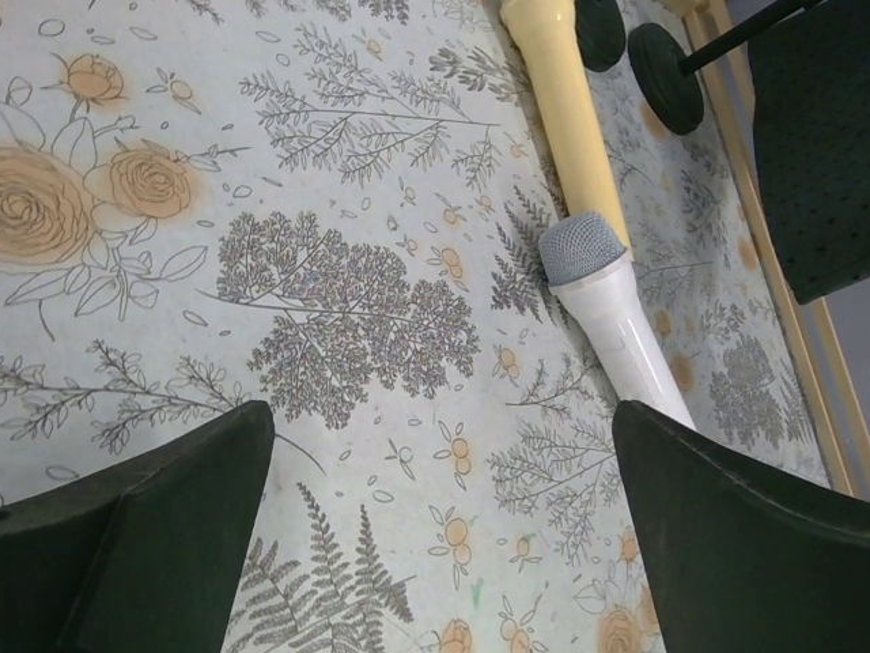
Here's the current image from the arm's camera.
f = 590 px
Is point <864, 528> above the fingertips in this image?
no
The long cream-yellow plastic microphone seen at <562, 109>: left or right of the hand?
right
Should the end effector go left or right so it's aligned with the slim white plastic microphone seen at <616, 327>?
right
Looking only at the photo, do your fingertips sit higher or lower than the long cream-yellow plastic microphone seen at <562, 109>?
lower
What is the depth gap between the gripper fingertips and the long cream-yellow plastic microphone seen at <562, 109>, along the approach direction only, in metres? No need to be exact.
0.26 metres
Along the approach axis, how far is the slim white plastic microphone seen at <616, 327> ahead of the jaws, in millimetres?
133 millimetres
